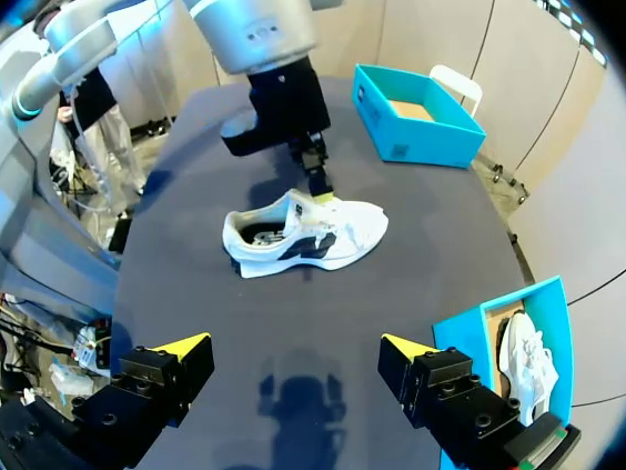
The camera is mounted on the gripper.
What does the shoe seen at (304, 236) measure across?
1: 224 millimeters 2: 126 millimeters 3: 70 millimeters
2
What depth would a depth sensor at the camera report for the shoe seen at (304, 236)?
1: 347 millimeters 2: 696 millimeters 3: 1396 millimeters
1
